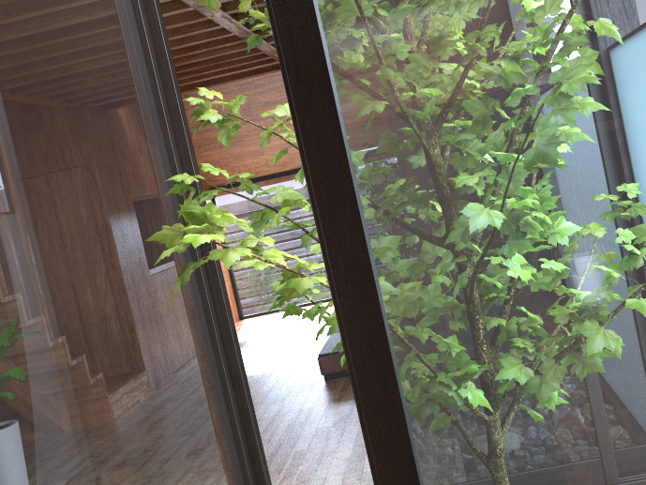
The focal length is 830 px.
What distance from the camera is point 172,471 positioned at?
2.47 meters

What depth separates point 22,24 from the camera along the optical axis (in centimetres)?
213

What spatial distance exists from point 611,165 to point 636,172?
3 cm

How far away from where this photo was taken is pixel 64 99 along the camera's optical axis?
228cm

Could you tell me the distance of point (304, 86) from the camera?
0.91 metres

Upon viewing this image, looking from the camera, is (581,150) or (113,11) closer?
(581,150)

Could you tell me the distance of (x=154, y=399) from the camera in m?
2.45

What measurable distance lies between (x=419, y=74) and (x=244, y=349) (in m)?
6.88

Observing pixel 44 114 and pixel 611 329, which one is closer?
pixel 611 329

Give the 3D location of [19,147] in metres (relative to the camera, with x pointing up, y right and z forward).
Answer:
(0.22, -0.70, 1.98)

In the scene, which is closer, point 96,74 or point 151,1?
point 96,74

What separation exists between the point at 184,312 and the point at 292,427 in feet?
6.78

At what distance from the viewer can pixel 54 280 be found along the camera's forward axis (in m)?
2.02

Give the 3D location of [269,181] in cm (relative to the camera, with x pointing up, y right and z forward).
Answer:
(69, -60, 949)

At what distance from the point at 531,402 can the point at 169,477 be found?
1.73m

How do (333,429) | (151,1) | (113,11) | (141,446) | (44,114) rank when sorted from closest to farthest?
1. (44,114)
2. (141,446)
3. (113,11)
4. (151,1)
5. (333,429)

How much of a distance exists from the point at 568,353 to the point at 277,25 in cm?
49

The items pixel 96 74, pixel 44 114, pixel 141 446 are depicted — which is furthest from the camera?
pixel 96 74

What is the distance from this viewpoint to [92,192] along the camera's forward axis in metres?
2.33

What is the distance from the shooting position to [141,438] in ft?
7.57

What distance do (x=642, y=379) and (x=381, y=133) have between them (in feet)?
1.31

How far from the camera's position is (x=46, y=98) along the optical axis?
2.17m

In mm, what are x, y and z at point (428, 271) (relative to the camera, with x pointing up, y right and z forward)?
(-33, 118, 930)
